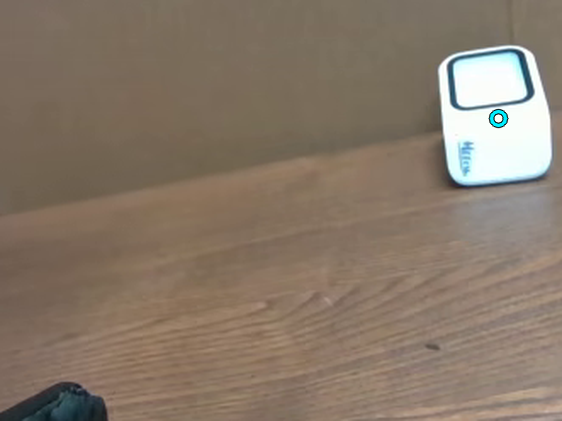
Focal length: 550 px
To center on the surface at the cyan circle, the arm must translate right.
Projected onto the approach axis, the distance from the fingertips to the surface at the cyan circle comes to 39.2 centimetres.
